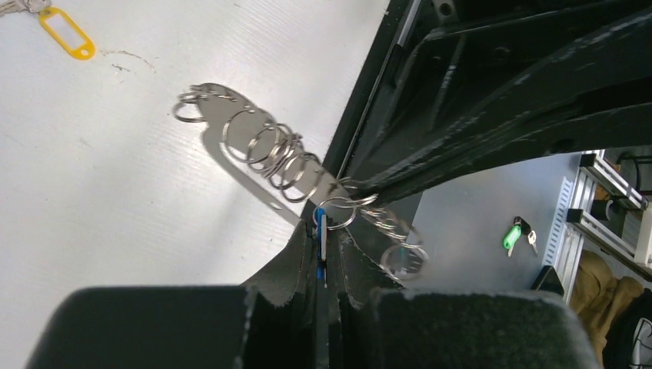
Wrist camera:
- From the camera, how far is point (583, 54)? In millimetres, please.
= 106
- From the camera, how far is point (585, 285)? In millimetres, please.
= 823
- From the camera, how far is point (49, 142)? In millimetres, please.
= 294
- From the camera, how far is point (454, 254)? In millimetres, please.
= 528
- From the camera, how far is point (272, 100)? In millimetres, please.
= 389
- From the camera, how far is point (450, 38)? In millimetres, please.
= 148
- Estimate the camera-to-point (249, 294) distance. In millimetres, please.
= 32
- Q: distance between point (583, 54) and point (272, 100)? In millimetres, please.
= 326
